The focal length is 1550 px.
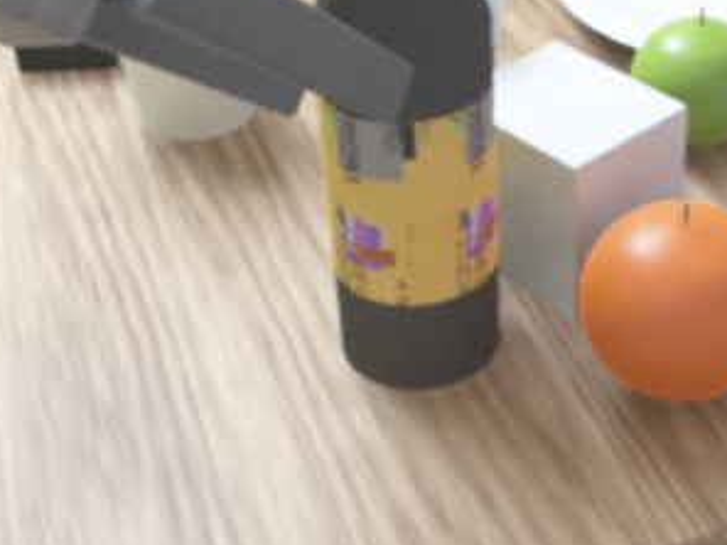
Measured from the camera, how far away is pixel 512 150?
576 millimetres

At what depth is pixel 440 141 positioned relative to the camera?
0.507 meters

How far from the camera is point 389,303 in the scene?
54.8cm

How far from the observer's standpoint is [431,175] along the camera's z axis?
0.514 meters
